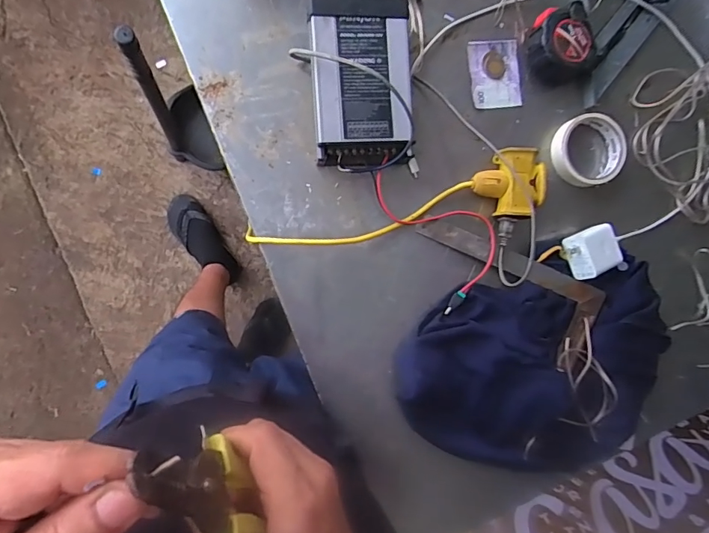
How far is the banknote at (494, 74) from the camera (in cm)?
58.8
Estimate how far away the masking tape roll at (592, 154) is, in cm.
60.2
